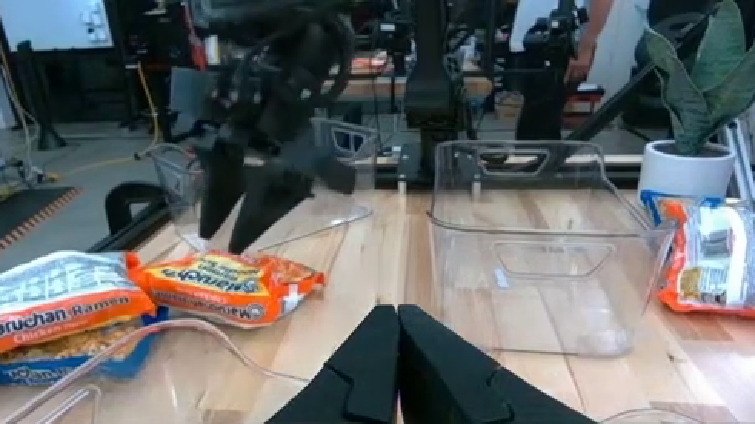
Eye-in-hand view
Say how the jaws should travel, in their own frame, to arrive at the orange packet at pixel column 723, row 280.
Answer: right by 30.0 centimeters, down by 11.4 centimeters and forward by 27.7 centimeters
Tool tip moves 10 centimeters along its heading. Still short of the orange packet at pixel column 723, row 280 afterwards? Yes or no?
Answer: yes
